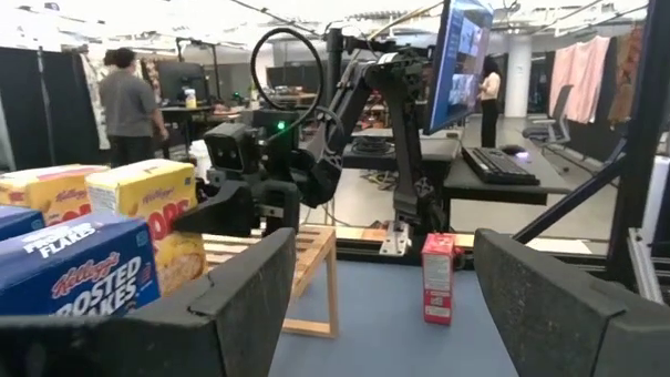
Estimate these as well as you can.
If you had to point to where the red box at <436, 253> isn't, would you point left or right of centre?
left
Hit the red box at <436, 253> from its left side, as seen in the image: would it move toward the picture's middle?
no
